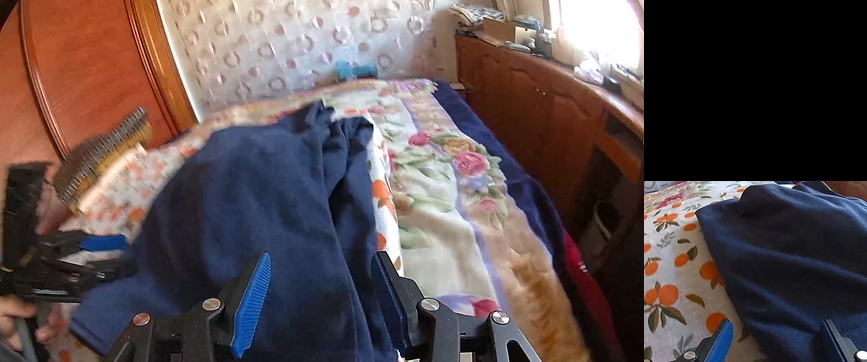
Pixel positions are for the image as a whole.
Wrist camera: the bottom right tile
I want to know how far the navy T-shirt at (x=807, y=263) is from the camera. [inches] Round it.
5
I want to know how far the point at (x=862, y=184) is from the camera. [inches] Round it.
37
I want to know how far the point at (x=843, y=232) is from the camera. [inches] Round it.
5
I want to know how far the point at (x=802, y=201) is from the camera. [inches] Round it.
6
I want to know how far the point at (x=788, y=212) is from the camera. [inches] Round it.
6
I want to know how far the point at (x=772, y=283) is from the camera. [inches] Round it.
5
